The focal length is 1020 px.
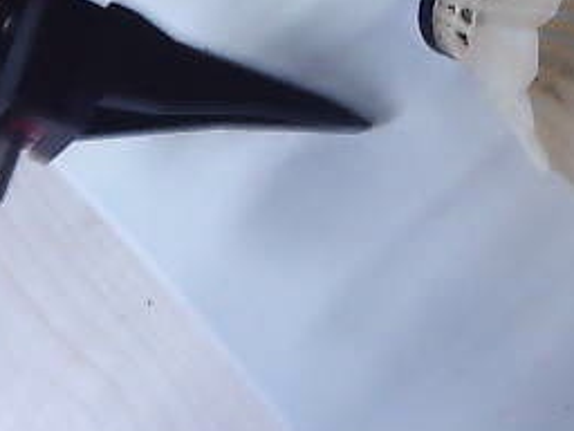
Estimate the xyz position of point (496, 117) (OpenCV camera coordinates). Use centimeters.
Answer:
(5.7, -2.7, 27.2)

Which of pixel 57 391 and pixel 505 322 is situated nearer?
pixel 505 322

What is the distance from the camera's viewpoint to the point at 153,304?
0.37 metres

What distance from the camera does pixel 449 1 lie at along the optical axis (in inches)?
10.34

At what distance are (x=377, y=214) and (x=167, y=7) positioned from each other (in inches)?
4.82

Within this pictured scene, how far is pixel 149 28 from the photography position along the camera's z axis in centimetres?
24.3

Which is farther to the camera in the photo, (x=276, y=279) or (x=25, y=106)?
(x=276, y=279)

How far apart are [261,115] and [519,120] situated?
0.07 m

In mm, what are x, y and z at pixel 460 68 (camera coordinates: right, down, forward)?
(49, -42, 286)

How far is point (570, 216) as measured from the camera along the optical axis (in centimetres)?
24.9

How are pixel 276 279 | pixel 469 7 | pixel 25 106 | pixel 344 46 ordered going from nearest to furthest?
pixel 25 106, pixel 469 7, pixel 276 279, pixel 344 46

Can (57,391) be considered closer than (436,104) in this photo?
No

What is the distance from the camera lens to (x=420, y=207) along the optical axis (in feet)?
0.88

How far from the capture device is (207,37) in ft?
1.10

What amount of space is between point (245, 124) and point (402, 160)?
4.5cm

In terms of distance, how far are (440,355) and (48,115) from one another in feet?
0.35

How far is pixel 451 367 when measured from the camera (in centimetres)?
24.3

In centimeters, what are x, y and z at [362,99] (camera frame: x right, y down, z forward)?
(2.2, -3.4, 29.6)

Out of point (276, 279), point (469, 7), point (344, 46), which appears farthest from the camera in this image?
point (344, 46)

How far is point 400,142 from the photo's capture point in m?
0.28

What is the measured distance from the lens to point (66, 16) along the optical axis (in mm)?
226

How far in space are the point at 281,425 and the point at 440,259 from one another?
5.8cm

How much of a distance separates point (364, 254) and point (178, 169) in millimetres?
73
